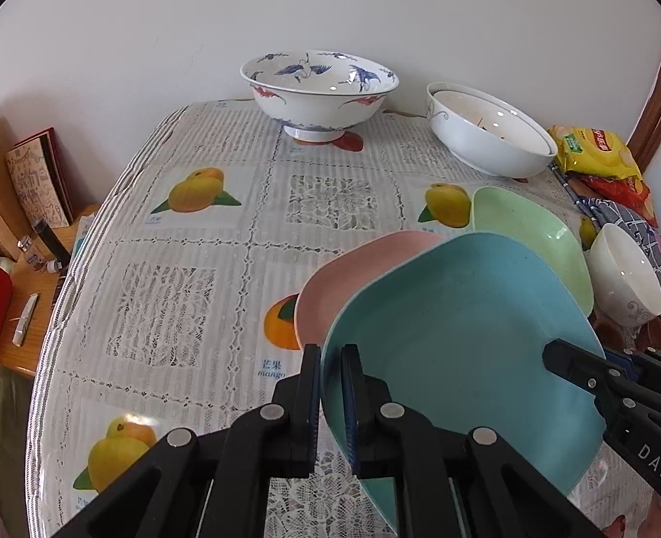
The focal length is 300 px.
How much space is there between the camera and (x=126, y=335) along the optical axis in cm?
17.2

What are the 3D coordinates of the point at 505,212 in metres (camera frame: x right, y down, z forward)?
(0.185, -0.061, 0.276)

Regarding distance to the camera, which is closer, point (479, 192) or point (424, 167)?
point (479, 192)

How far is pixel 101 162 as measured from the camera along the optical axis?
0.43 m

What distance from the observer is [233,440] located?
64 mm

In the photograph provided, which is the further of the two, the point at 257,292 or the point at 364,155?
the point at 364,155

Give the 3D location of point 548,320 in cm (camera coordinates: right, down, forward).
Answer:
(12.5, 2.8, 13.7)

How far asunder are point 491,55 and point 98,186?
76.9 centimetres

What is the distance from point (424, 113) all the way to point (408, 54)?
4.15 inches

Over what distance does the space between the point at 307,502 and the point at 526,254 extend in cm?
18.4

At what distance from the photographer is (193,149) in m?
0.30

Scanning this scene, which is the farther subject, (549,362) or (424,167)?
(424,167)

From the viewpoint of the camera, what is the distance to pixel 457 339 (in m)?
0.14

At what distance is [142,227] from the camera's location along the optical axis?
0.23m

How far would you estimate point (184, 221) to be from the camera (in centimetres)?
23.7

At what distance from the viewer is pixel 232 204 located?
25.3cm

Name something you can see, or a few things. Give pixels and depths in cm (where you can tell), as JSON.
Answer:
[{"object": "pink plate", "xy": [354, 270], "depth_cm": 18.9}, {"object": "small white bowl", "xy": [627, 275]}, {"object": "green plate", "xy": [529, 231], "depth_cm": 27.7}, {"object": "blue-patterned bowl", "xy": [320, 90]}, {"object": "blue plate", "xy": [461, 343], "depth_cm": 14.4}]

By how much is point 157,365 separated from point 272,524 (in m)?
0.12
